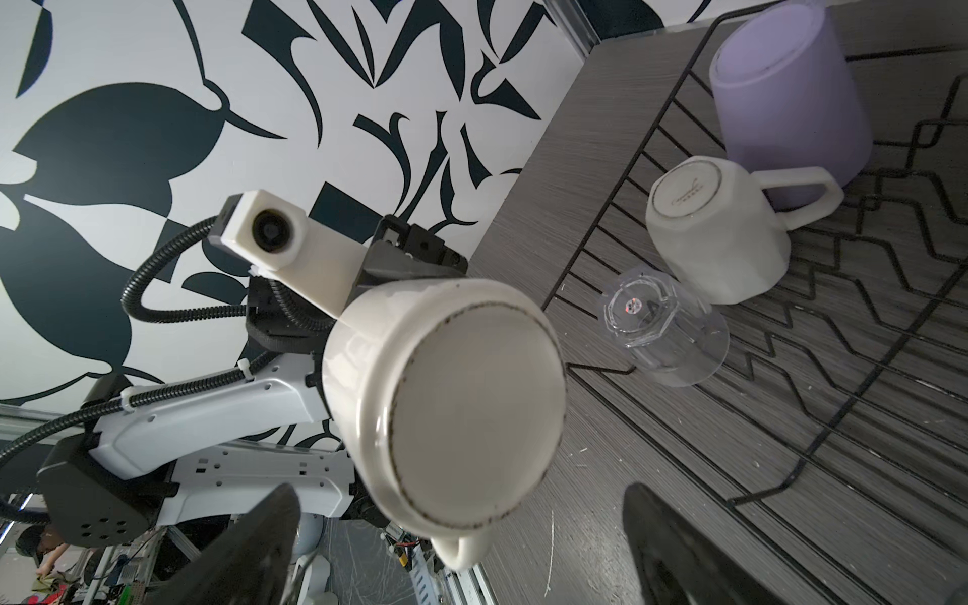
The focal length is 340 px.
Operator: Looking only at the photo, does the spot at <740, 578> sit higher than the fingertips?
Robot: no
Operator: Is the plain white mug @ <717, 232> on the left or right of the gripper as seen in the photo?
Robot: right
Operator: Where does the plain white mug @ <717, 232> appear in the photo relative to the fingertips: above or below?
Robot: above
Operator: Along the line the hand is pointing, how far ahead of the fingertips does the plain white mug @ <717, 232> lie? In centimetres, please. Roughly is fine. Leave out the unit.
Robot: 17
